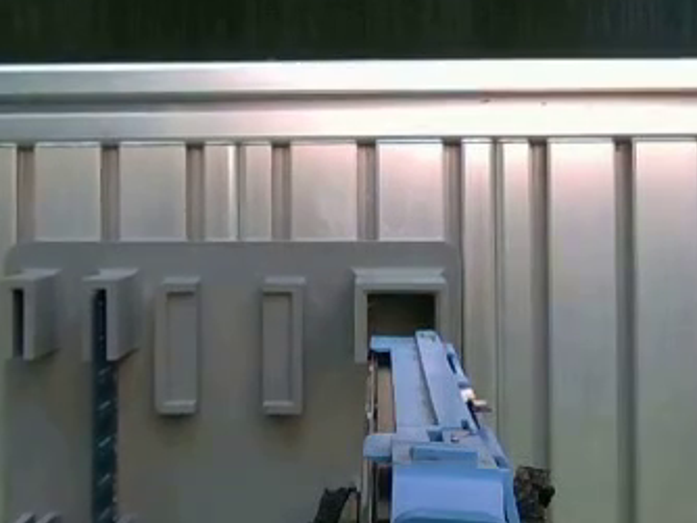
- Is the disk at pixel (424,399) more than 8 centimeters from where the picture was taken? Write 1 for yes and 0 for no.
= 1
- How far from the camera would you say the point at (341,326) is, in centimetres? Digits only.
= 37.6
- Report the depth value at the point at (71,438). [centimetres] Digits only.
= 38.7
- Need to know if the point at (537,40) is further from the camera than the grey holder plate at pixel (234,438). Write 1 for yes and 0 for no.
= 1
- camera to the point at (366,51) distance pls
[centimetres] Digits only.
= 118.0
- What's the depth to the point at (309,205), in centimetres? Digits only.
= 38.1
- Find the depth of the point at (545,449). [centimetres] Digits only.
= 38.8
